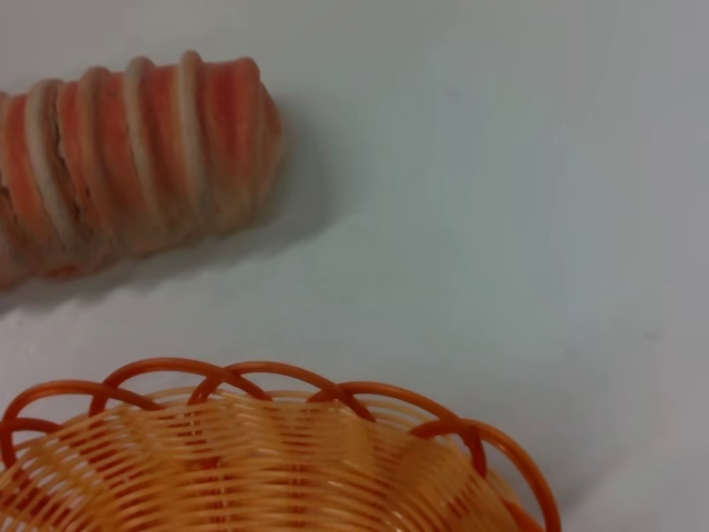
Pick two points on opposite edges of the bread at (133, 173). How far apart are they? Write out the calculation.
Actual size ~ 6.0 cm
Edges: (111, 71), (151, 253)
Apparent size = sqrt((151 - 111)**2 + (253 - 71)**2) = 186 px
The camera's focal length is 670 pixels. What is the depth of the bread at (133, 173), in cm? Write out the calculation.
Distance = focal length * actual size / apparent size = 670 * 6.0 / 186 = 21.6 cm
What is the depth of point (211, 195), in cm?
21.4
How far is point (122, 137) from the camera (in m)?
0.208
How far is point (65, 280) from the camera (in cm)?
23.5
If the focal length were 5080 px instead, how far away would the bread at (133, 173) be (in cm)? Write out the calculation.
Distance = focal length * actual size / apparent size = 5080 * 6.0 / 186 = 163.9 cm
